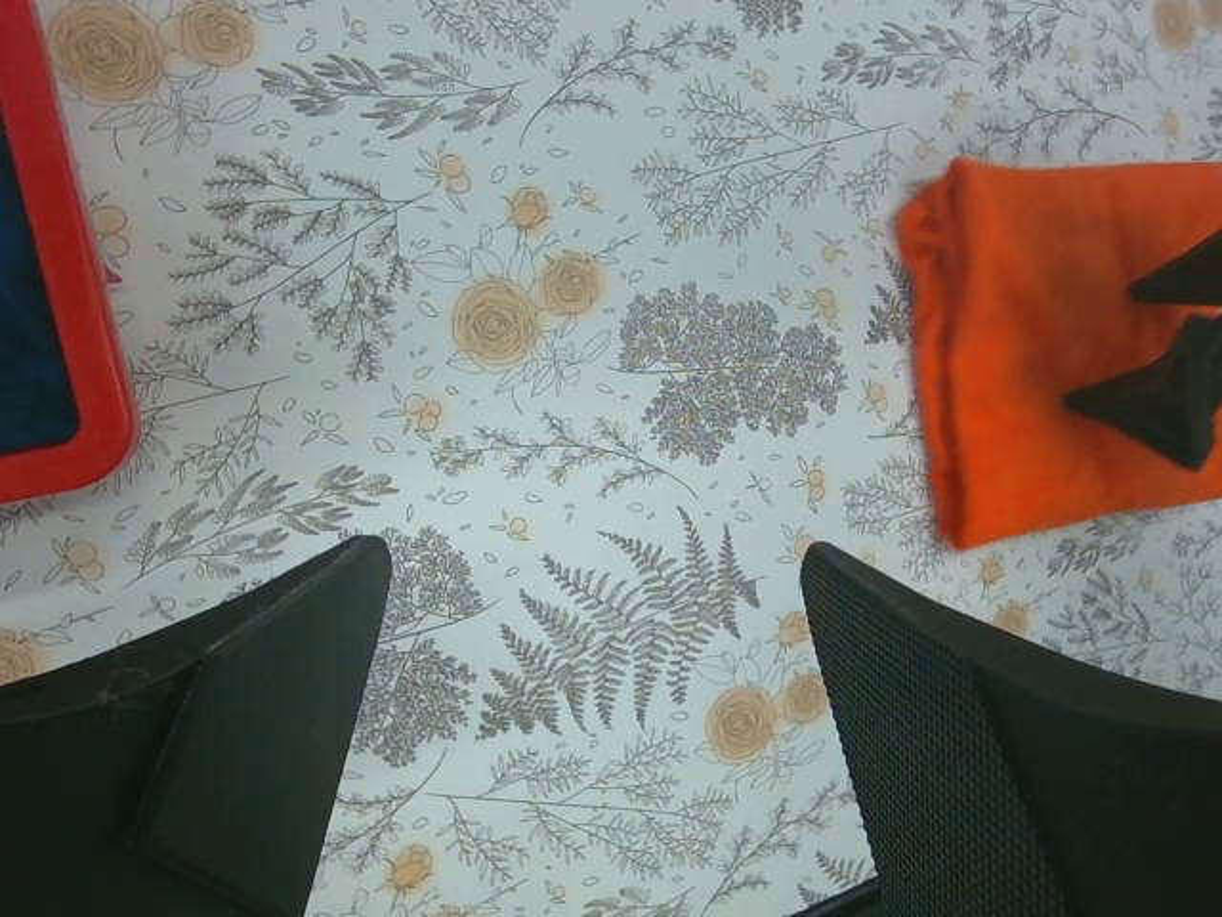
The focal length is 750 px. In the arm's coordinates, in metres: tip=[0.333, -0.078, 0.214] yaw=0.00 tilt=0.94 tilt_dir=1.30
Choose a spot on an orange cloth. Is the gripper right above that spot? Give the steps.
Orange cloth: pixel (1024, 258)
Where the gripper would land: (438, 508)
Offset right in the picture ≈ 0.317 m
Offset up in the picture ≈ 0.138 m
Picture right, in the arm's axes = (cos(yaw), sin(yaw)) = (cos(0.00), sin(0.00)) = (1.000, 0.000)
Picture up, in the arm's axes = (-sin(yaw), cos(yaw)) = (0.000, 1.000)
Move = offset right × picture right + offset up × picture up = 0.317 × (1.000, 0.000) + 0.138 × (0.000, 1.000) = (0.317, 0.138) m
Goal = tip + move = (0.333, -0.078) + (0.317, 0.138) = (0.650, 0.060) m
Distance to move = √(0.317² + 0.138²) = 0.346 m
Lined up (within 0.02 m)? 0.346 ≥ 0.02, so no
